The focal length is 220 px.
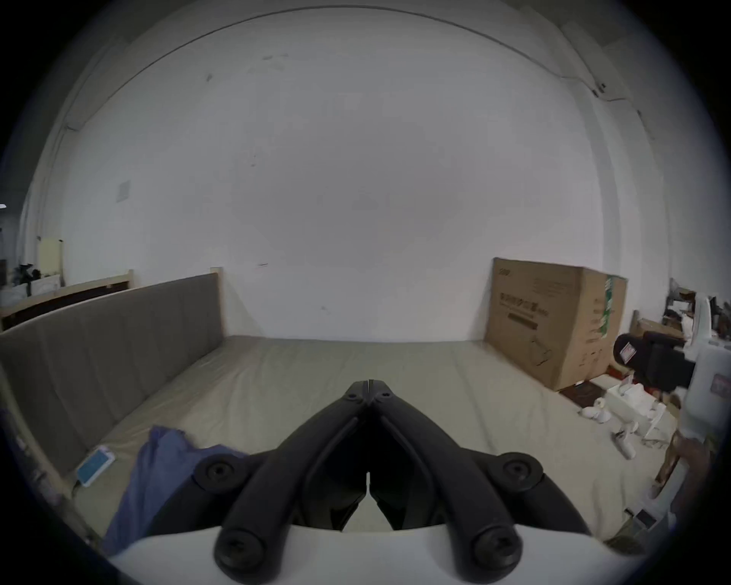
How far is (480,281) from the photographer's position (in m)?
1.11

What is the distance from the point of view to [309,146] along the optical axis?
0.93 m

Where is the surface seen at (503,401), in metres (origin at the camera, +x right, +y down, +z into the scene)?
(0.473, 0.371, 0.586)

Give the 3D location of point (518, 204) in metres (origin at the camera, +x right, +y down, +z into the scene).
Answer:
(0.924, -0.538, 1.027)

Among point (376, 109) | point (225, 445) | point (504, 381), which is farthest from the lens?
point (376, 109)

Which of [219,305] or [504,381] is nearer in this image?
[504,381]

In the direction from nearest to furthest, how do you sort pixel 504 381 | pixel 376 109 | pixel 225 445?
pixel 225 445, pixel 504 381, pixel 376 109

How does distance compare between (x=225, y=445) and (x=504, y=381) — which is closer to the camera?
(x=225, y=445)

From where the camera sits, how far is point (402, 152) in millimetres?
958

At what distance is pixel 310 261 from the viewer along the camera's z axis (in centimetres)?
104.5

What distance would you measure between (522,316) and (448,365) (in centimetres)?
43.6

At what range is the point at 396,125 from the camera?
921 millimetres

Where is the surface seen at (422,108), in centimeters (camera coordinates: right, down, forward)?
(31.5, -103.9, 89.9)

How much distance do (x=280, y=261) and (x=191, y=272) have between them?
598 millimetres

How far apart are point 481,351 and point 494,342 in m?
0.15

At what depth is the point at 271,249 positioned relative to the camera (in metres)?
1.02

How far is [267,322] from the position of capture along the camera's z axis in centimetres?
109.1

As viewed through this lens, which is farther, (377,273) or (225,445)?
(377,273)

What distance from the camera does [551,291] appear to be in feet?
2.21

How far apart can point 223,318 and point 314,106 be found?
1.29m

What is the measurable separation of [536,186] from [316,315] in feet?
5.18

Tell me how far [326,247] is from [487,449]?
1.02m

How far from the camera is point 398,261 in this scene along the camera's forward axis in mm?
1067
